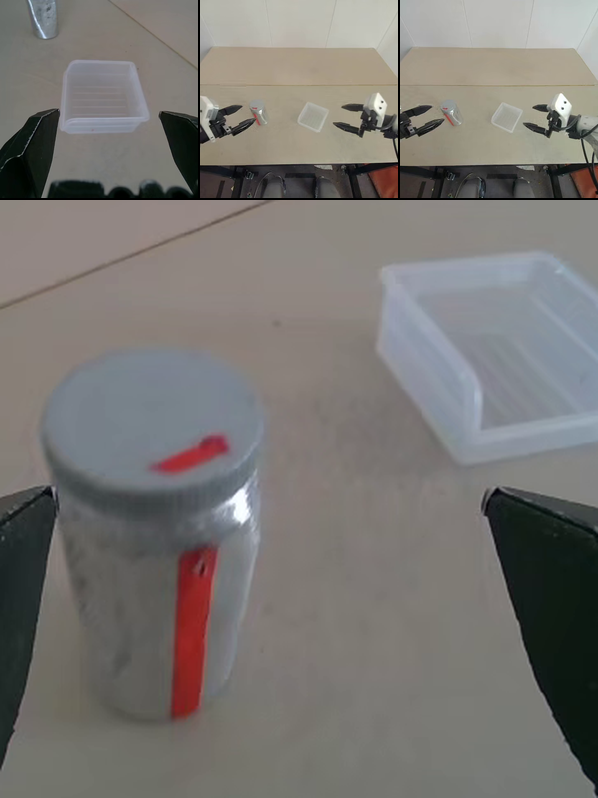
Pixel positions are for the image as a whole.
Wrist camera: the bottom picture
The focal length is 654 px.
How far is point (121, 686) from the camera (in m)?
0.183
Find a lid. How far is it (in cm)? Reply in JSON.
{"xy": [154, 430], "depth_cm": 13.5}
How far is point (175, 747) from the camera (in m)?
0.189
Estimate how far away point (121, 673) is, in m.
0.176
